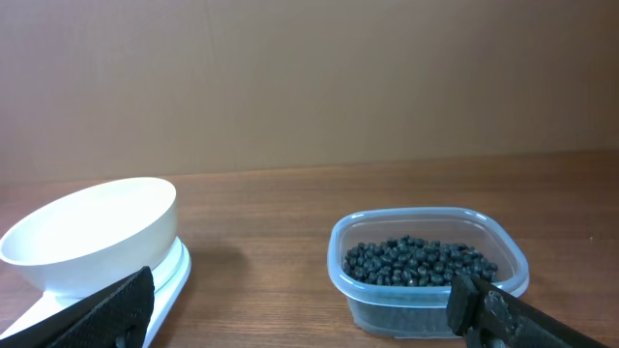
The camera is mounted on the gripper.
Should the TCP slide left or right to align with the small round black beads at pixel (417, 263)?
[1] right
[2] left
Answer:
[1] right
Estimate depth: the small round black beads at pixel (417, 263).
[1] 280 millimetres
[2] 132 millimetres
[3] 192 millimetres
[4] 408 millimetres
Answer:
[1] 280 millimetres
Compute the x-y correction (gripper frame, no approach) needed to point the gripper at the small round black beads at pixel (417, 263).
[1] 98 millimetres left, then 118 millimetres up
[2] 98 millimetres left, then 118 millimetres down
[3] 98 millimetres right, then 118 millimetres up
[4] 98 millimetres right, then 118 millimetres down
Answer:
[4] 98 millimetres right, then 118 millimetres down
